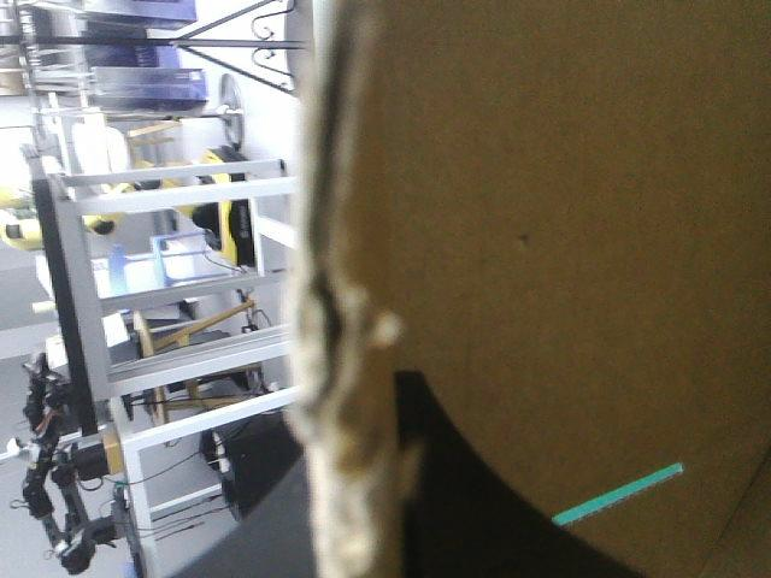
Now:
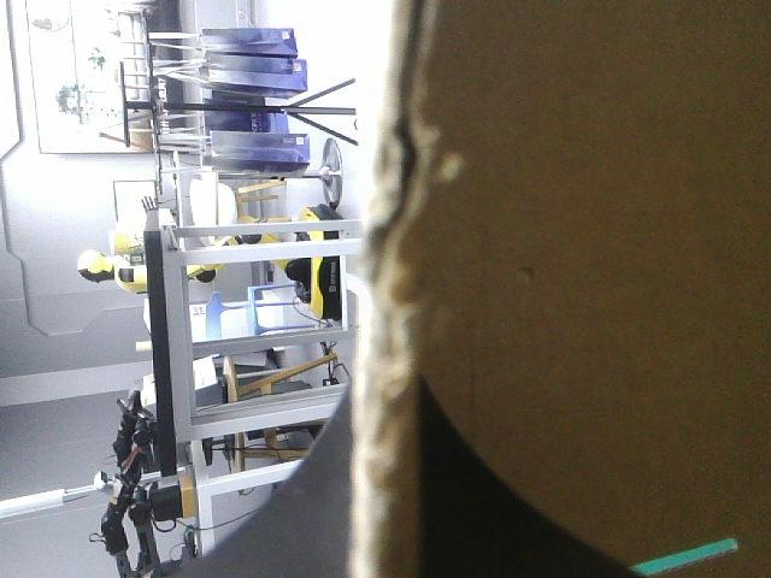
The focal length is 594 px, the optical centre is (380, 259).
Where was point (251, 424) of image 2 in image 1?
[171, 377]
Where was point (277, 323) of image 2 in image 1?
[188, 273]
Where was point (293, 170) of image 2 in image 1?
[189, 108]
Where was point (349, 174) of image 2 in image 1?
[253, 112]
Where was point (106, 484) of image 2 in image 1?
[22, 450]
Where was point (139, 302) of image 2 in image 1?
[31, 261]
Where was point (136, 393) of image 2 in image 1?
[43, 355]
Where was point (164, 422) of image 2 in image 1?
[78, 382]
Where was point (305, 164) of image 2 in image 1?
[202, 101]
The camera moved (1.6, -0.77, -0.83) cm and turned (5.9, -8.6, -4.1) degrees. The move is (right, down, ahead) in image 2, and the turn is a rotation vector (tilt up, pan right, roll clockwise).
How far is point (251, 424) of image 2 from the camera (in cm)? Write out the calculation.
Same point in image 1: (171, 377)
Lens distortion: small
Without the rotation = (171, 377) rotated by (-5.9, 8.6, 4.1) degrees = (253, 424)
Disparity in x = 253 - 251 = 2 px, too small to triangulate
Depth by eye ~ 183.8 cm
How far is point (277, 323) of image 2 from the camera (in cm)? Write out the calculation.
Same point in image 1: (188, 273)
Lens distortion: small
Without the rotation = (188, 273) rotated by (-5.9, 8.6, 4.1) degrees = (279, 323)
Disparity in x = 279 - 277 = 2 px, too small to triangulate
Depth by eye ~ 373.8 cm
